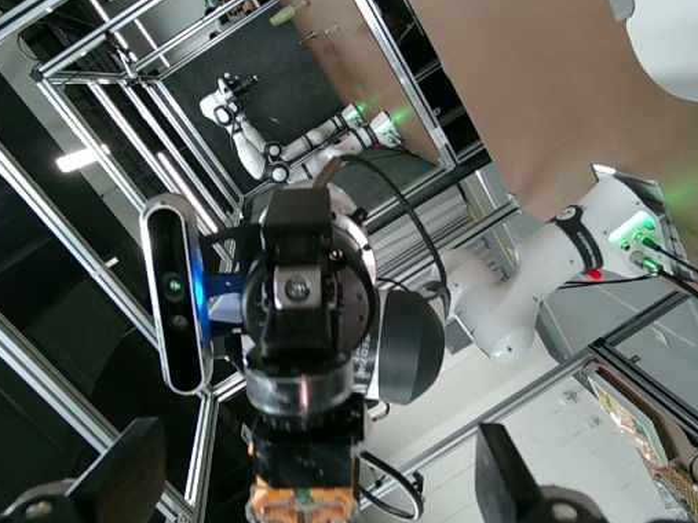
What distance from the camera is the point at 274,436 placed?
0.323 m

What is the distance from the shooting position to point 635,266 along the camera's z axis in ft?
3.165

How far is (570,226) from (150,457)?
95.5 cm

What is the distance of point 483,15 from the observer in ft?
3.558

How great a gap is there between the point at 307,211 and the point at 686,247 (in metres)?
0.849

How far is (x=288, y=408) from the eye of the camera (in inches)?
12.07

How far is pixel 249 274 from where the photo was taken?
1.038 ft

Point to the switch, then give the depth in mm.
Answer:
(302,514), 325 mm

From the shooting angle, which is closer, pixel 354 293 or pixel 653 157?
pixel 354 293

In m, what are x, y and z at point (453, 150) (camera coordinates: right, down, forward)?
(0.447, -0.474, 2.250)

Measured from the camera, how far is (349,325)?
1.132 ft

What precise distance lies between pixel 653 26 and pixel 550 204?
99.1 cm

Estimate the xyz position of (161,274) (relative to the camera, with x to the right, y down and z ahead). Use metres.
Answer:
(-0.114, 0.008, 0.328)

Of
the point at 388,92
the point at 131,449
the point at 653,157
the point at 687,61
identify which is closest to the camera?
the point at 131,449

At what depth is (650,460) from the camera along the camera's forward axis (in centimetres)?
181.9

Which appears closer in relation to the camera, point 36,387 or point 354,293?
point 354,293

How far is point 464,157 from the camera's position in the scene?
227.9cm

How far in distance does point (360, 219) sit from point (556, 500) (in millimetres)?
290
